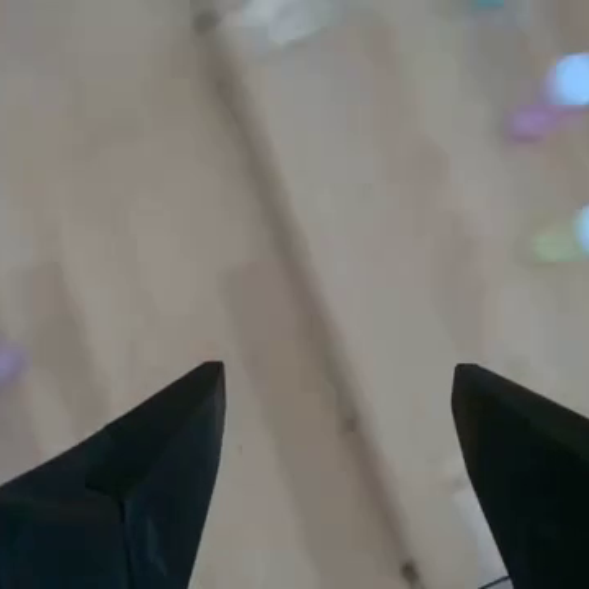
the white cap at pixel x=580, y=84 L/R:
Right.
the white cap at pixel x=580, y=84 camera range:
26.7 centimeters.
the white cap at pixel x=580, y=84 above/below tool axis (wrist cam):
6.2 centimeters up.
